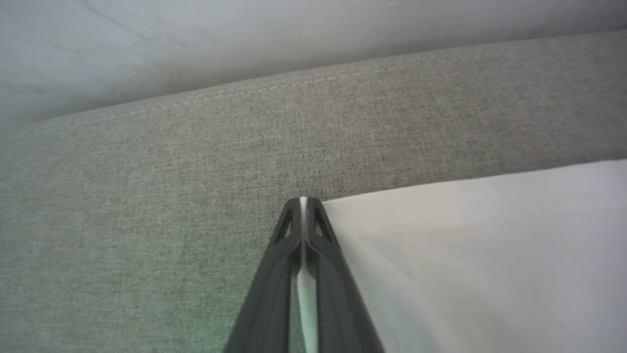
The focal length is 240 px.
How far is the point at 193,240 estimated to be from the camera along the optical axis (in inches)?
4.35

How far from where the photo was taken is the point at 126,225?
12.2 cm

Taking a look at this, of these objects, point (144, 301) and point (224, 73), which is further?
point (224, 73)

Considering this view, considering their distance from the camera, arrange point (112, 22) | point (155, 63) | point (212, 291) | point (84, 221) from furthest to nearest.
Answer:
1. point (155, 63)
2. point (112, 22)
3. point (84, 221)
4. point (212, 291)

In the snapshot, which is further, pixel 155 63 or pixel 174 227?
pixel 155 63

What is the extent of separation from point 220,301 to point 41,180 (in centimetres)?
13.7

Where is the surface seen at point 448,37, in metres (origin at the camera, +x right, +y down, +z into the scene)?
(0.114, -0.113, 0.200)

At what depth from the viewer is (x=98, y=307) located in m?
0.110

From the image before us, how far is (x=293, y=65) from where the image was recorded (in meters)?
0.238

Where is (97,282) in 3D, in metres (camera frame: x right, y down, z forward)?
(-0.104, 0.053, 0.113)

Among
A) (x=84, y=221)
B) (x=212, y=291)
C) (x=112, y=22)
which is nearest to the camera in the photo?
(x=212, y=291)

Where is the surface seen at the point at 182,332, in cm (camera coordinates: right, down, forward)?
(-5.6, 7.0, 10.3)

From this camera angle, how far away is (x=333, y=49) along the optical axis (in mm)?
215

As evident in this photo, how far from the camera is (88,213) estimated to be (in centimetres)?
13.0

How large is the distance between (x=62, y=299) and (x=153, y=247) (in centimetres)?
5.4

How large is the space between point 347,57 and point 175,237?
20.4 centimetres

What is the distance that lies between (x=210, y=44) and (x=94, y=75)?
0.124m

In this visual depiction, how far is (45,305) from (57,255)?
0.025 metres

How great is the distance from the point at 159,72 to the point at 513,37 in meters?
0.317

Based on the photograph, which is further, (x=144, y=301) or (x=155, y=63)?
(x=155, y=63)

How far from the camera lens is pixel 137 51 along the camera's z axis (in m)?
0.204

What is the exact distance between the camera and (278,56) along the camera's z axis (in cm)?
22.4

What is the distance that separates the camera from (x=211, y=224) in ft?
0.365
